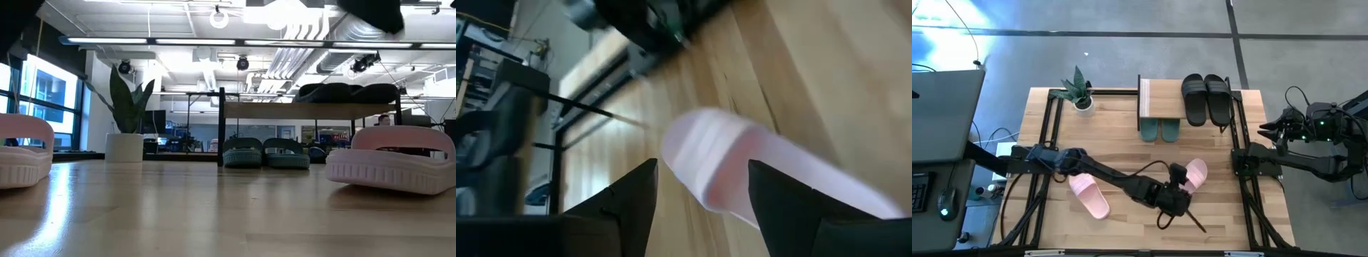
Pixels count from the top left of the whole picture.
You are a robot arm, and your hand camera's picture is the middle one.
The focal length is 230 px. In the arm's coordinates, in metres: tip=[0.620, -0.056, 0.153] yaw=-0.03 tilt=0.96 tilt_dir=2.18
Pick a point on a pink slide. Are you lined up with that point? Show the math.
Pink slide: at (742, 171)
Going straight down, the gripper lands at: (801, 195)
Gap right in the image: about -0.050 m
Gap up in the image: about 0.026 m
Image right, in the arm's axes = (cos(yaw), sin(yaw)) = (cos(-0.03), sin(-0.03)) = (1.000, -0.030)
Image up, in the arm's axes = (-sin(yaw), cos(yaw)) = (0.030, 1.000)
Move = gap right * image right + gap up * image up = -0.050 * (1.000, -0.030) + 0.026 * (0.030, 1.000) = (-0.049, 0.028) m
Goal = tip + move = (0.620, -0.056) + (-0.049, 0.028) = (0.571, -0.028) m
Distance to move = sqrt((-0.049)^2 + 0.028^2) = 0.056 m
Lined up (within 0.02 m)? 0.056 >= 0.02, so no
